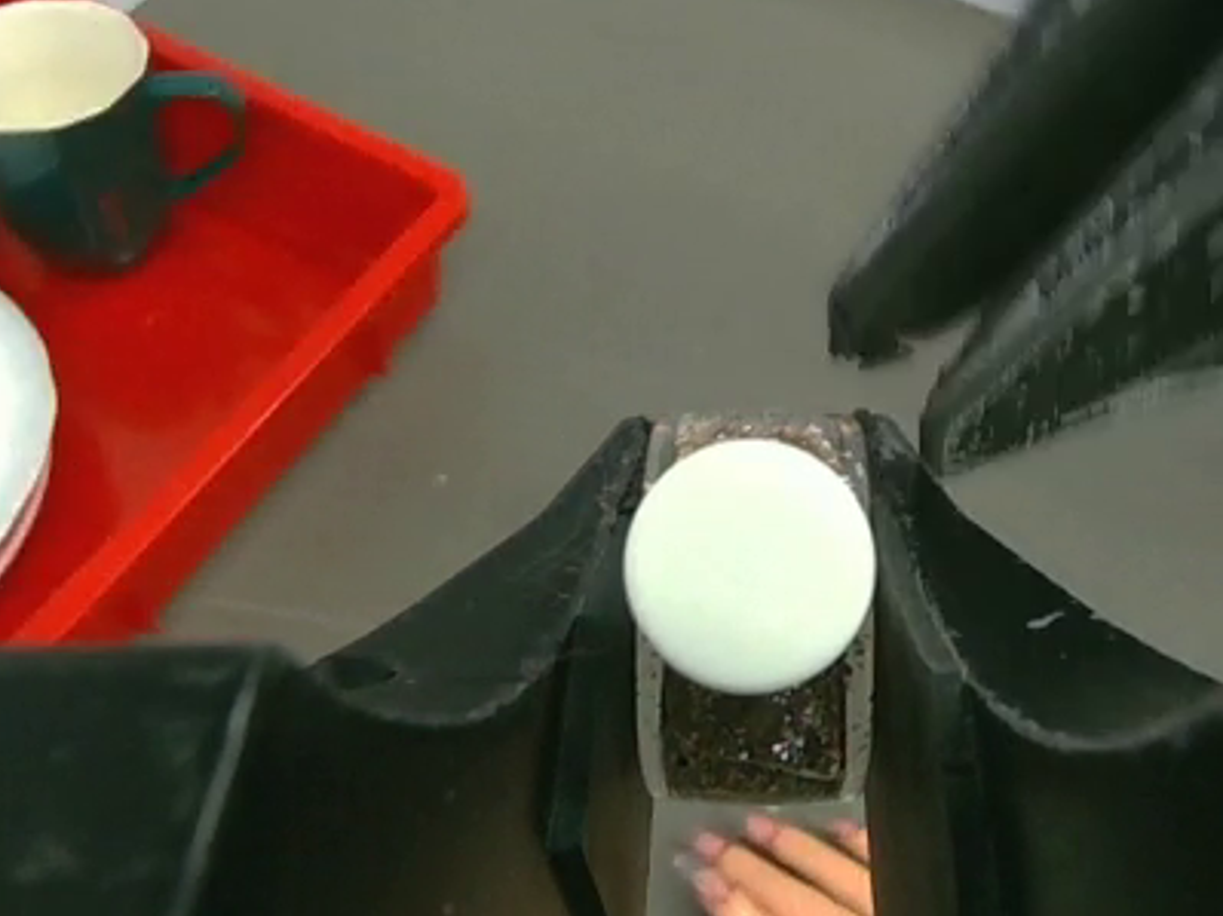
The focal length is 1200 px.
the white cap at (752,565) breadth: 0.8 in
